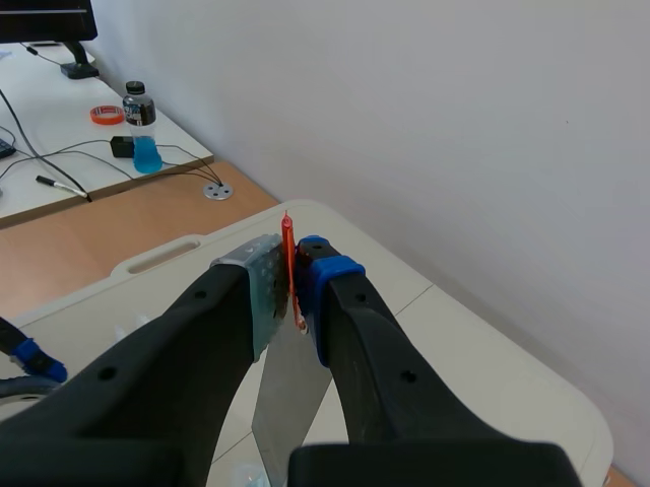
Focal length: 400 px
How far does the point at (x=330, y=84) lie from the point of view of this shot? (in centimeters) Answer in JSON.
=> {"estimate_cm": 75.2}
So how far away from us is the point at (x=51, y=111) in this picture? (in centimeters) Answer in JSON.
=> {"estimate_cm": 116.0}
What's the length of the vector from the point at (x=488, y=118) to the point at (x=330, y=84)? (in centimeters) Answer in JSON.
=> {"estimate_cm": 31.5}
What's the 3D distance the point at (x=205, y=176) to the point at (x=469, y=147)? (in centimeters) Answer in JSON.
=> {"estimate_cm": 70.7}
